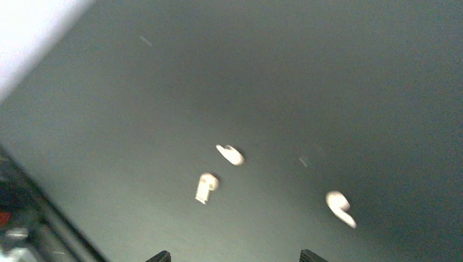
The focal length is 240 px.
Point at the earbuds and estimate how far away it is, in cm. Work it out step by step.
Pixel: (231, 154)
Edge pixels: (219, 144), (242, 163)
Span in the image = sqrt((242 - 219)^2 + (163 - 144)^2) = 30 px
Physical span: about 4.1 cm
Depth = focal length * physical span / span in the image = 240 * 4.1 / 30 = 32.8 cm
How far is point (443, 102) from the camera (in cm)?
26.6
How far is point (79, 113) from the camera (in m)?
0.42
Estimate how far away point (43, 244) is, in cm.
33.5
